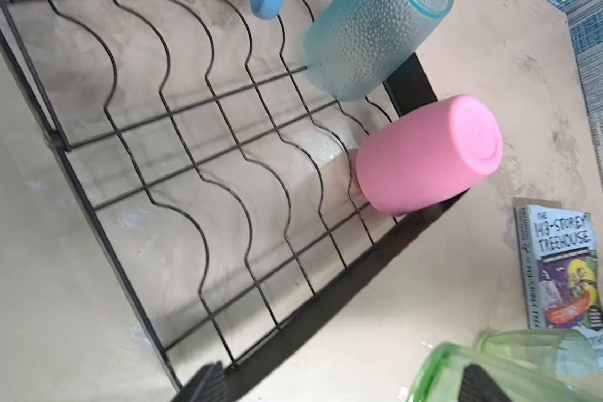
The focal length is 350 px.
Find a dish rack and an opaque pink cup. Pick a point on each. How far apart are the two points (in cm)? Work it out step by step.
Dish rack: pixel (201, 144), depth ≈ 26.1 cm
Opaque pink cup: pixel (436, 150), depth ≈ 25.8 cm
Offset in the image plane ≈ 17.2 cm
Depth offset = 26.1 - 25.8 = 0.3 cm
Straight-line distance = √(offset in the image plane² + depth offset²) = √(17.2² + 0.3²) = 17.2 cm
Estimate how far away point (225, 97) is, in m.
0.276
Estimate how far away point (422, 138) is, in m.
0.268
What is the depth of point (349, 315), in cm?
30.8
